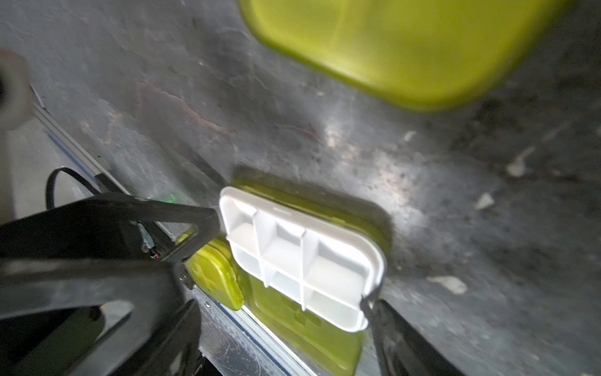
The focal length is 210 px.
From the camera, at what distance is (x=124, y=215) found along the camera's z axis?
131 mm

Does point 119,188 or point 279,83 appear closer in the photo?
point 279,83

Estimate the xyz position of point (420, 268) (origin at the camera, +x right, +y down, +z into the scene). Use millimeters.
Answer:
(58, 33, 92)

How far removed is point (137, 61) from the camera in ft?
0.44

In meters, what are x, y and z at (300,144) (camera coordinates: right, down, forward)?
(0.005, -0.019, 0.096)

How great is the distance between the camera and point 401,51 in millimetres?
45

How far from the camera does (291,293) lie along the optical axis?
0.13 metres

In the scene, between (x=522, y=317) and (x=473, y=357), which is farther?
(x=473, y=357)

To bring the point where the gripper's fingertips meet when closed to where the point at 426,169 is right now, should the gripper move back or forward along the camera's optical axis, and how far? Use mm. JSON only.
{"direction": "back", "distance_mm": 23}

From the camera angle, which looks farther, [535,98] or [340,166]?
[340,166]

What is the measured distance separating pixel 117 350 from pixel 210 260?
10.2cm

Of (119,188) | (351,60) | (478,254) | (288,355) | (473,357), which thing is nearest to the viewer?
(351,60)

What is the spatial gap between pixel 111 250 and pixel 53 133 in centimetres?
37.6

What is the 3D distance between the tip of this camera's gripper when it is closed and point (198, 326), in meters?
0.04

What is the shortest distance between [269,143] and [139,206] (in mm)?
94

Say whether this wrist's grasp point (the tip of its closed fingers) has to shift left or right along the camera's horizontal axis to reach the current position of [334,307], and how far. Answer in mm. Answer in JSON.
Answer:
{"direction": "right", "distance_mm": 24}

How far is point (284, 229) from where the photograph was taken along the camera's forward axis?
11.7 centimetres

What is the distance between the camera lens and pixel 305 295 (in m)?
0.11

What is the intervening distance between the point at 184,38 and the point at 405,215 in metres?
0.13

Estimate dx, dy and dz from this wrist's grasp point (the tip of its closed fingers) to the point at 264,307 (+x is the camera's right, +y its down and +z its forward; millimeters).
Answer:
(-23, 48, 93)

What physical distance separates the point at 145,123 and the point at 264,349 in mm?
282

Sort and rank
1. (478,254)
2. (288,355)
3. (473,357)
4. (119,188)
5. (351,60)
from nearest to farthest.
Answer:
(351,60), (478,254), (473,357), (288,355), (119,188)

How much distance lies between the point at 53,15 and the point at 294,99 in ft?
0.73

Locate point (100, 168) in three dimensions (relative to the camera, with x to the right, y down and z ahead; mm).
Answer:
(-270, -27, 300)

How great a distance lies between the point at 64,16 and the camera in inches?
6.19

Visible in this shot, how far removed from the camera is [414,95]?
0.157 feet

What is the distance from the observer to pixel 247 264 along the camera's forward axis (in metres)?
0.14
